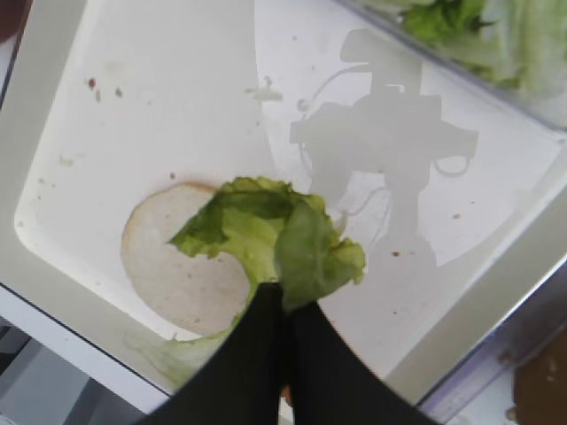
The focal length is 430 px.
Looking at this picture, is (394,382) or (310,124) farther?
(394,382)

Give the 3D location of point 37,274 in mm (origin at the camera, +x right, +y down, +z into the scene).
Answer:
(-151, 46, 265)

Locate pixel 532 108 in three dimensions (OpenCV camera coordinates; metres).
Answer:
(0.100, -0.037, 0.177)

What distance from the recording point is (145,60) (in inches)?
8.49

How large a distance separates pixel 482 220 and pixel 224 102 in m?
0.135

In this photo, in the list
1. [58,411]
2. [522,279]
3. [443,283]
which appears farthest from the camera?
[58,411]

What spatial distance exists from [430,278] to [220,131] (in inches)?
5.09

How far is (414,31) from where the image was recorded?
16.9 centimetres

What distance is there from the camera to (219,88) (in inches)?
8.35

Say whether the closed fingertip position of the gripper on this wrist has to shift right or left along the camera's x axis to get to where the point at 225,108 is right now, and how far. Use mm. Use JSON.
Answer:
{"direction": "left", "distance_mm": 30}

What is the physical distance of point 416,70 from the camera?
190 mm

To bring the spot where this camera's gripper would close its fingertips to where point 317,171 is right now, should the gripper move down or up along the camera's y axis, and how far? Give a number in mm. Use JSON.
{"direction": "up", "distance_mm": 47}

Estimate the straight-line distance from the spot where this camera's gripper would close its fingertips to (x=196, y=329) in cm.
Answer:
15.0

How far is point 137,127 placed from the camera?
22.8 cm

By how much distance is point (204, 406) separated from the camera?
0.213ft

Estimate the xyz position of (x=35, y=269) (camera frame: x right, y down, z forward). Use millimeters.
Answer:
(-153, 43, 267)

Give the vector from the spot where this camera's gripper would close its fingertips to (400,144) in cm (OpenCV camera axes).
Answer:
(5.4, -5.8, 8.2)

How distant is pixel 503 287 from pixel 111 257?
21.2 centimetres

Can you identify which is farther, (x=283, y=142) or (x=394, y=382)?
(x=394, y=382)

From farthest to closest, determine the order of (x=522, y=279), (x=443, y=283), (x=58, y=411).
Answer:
(x=58, y=411) > (x=443, y=283) > (x=522, y=279)

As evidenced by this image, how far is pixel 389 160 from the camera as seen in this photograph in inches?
8.05

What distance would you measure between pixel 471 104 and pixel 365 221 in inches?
2.83

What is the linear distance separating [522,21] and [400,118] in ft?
0.197

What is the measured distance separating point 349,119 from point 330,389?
15.1cm

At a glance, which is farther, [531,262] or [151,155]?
[151,155]

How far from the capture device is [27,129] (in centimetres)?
23.4

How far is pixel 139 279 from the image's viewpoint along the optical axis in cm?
24.5
